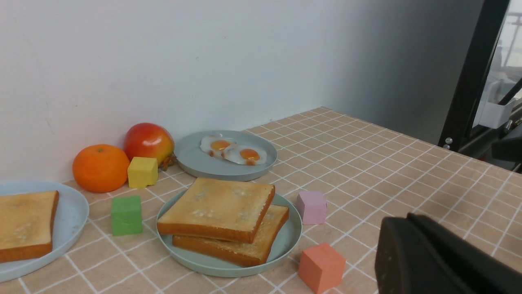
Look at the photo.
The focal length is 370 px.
Q: In a left-right flipped copy of this picture, which side would the yellow cube at <142, 172> be on relative to the pink block at <310, 203>, right or left?
A: Right.
Q: To tow the orange at <100, 163> closer to the centre of the photo, which side of it should the rope be tied to, left or right?
A: Right.
Q: To move the orange at <100, 163> farther from the frame's centre, would a right or left pan of the camera help?
A: Right.
Q: In a photo editor, should I drag the yellow cube at <142, 172> right or left to bring it horizontally closer to the pink block at <310, 203>?
A: Right.
